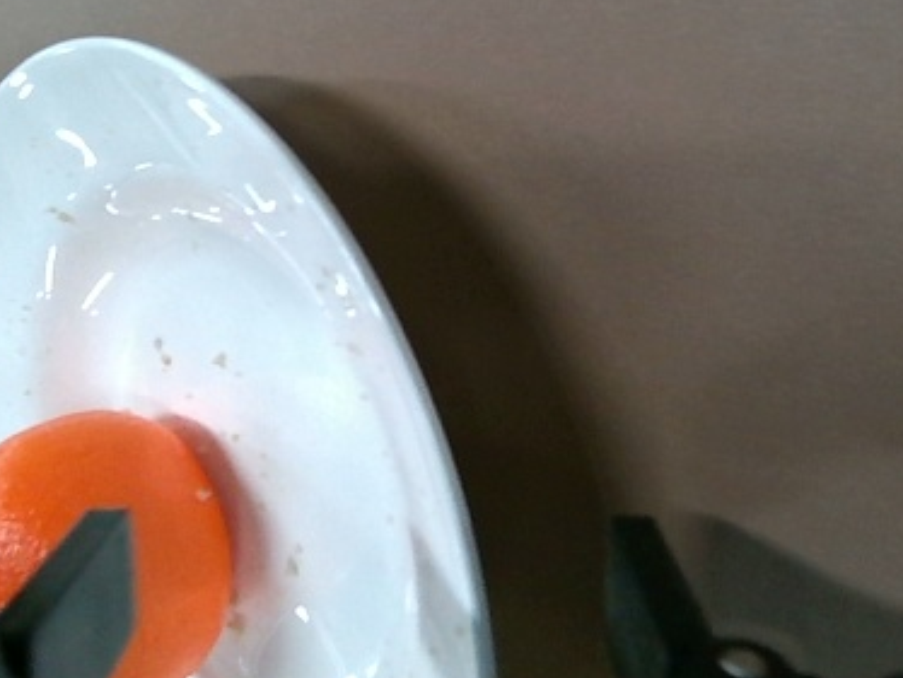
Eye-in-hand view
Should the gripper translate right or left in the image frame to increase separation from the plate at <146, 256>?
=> right
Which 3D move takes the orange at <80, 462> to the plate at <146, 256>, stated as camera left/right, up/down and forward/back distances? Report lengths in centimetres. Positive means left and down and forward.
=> -1, -5, 2
